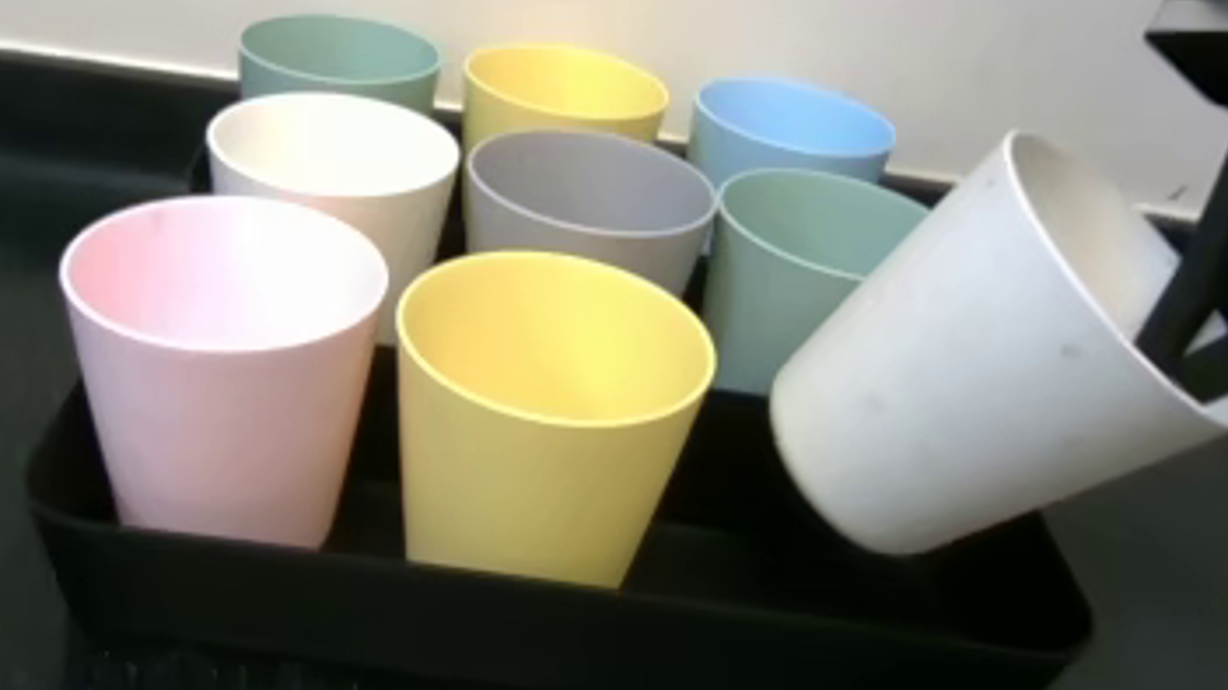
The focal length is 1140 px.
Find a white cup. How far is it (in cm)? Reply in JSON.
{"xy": [977, 355], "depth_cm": 24.4}
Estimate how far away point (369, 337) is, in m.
0.285
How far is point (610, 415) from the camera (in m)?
0.320
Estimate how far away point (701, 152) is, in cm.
43.9
